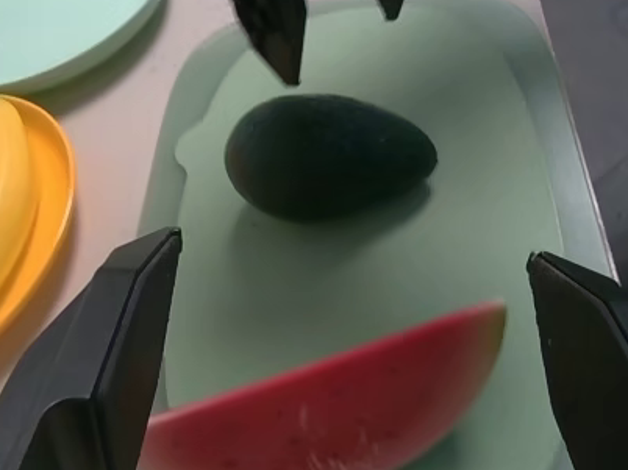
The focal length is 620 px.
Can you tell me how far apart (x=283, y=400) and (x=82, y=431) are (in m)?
0.091

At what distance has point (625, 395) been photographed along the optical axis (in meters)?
0.088

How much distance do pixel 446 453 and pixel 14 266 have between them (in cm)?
21.0

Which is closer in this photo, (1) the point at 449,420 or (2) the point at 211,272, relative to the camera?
(1) the point at 449,420

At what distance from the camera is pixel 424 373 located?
0.552ft

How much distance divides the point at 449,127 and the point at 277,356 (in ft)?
0.458

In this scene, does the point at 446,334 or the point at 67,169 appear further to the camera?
the point at 67,169

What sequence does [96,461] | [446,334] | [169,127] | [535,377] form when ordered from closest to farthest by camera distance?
[96,461] → [446,334] → [535,377] → [169,127]

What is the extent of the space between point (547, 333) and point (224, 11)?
33.5 centimetres

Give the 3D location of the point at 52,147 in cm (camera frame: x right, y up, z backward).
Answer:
(-13.9, 4.7, -32.5)

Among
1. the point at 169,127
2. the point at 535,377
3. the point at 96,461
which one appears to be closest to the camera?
the point at 96,461

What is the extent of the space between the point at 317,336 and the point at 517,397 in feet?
0.266

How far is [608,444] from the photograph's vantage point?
92mm

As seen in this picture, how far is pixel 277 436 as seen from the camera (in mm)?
172

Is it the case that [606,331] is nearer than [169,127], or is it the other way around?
[606,331]

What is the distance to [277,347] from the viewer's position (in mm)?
259

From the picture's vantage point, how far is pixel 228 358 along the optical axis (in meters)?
0.260

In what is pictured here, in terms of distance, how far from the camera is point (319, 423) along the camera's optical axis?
17.2 cm

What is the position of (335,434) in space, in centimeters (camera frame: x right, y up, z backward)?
(0.6, -5.6, -17.5)

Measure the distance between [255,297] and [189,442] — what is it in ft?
0.358

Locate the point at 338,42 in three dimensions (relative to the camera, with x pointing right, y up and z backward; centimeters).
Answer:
(1.4, 11.1, -35.5)

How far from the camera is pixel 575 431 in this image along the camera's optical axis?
0.335 feet

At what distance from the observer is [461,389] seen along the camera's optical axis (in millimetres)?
176
